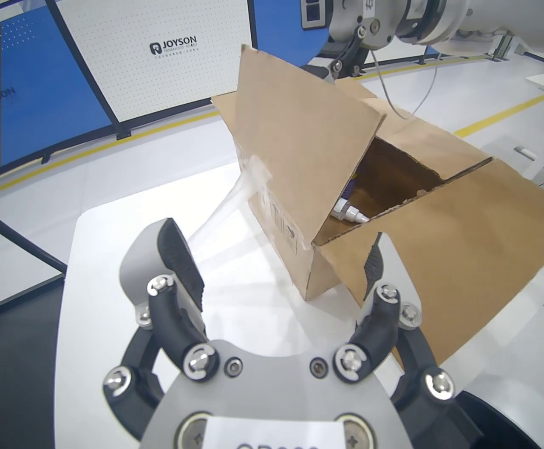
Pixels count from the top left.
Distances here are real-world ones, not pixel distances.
1. I want to know how far point (x=449, y=237) is from point (x=233, y=107). Round it.
37 cm.
2. From point (x=311, y=333), how far is point (x=176, y=45)? Round it.
240 cm.
3. Estimate how far from the lens point (x=87, y=128) is. Round it.
175 cm.
4. In the actual world, point (x=259, y=279) is how far from point (x=87, y=128)? Round it.
242 cm.
5. What's the camera's distance to point (x=176, y=45)? Round it.
167 cm.
6. what is distance of point (x=449, y=237) to the camera
Round it.
18 cm.
